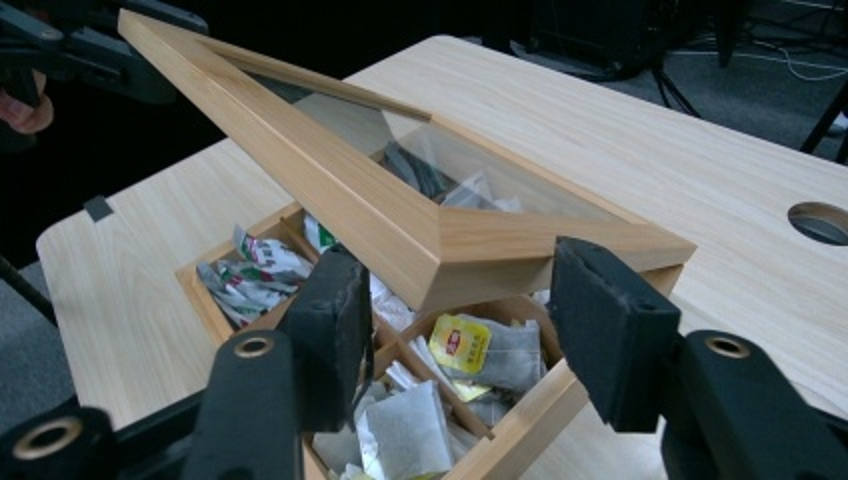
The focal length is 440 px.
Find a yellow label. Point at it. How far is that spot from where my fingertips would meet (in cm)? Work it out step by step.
Where the fingertips would meet: pixel (457, 265), depth ≈ 11.2 cm
Yellow label: pixel (461, 337), depth ≈ 24.6 cm
Ahead = object depth - fingertip depth = 24.6 - 11.2 = 13.4 cm
Right of the fingertips ≈ 1.3 cm
Down from the fingertips ≈ 4.8 cm
Total distance = sqrt(ahead^2 + right^2 + down^2) = sqrt(13.4^2 + 1.3^2 + 4.8^2) = 14.3 cm
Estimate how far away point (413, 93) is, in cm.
56.9
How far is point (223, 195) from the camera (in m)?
0.470
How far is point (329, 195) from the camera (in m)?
0.092
